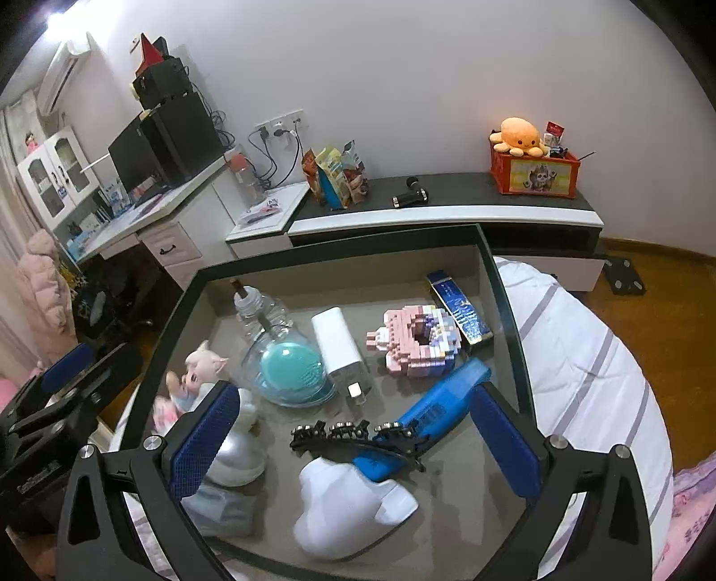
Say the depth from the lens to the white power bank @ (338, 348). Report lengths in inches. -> 6.8
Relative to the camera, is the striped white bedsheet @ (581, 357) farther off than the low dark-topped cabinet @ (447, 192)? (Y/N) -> N
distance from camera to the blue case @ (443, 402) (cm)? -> 15.3
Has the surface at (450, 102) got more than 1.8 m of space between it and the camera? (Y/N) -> N
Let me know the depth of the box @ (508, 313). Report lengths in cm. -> 14.2
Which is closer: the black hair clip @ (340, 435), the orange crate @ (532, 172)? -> black hair clip
